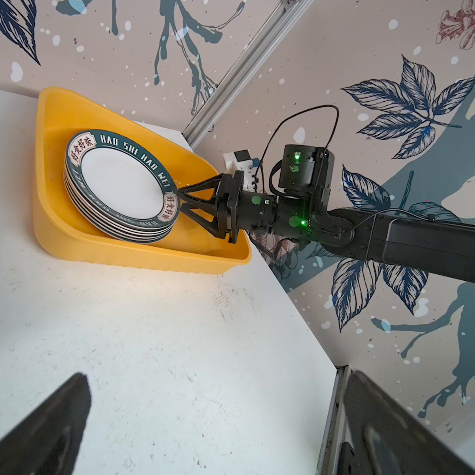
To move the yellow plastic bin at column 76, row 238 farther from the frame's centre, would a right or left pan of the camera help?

right

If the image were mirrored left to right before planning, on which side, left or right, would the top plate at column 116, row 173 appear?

right

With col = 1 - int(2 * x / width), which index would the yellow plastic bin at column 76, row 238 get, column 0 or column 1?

column 1

